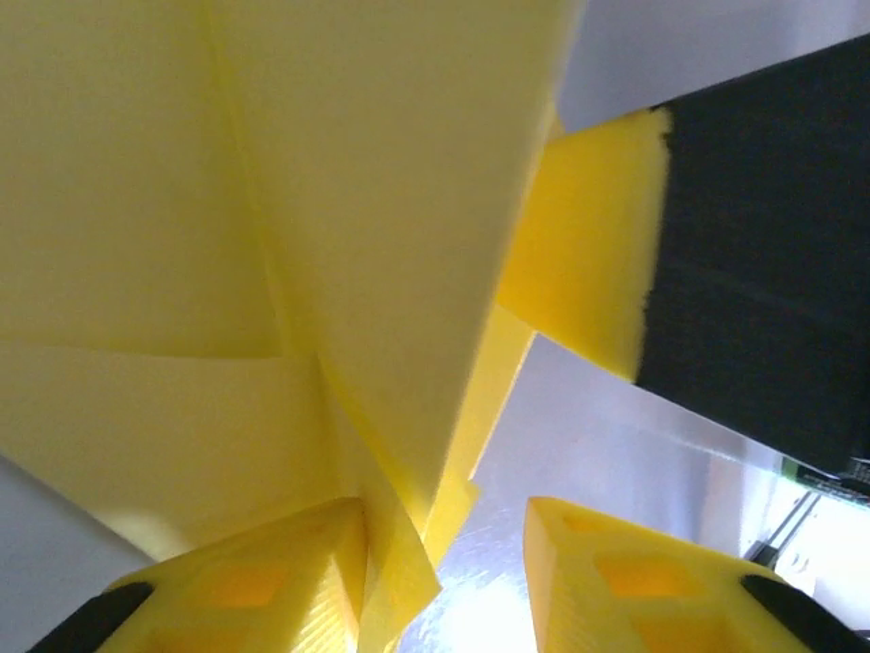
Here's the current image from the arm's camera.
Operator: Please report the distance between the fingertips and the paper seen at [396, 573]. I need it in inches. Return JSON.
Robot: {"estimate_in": 0.5}
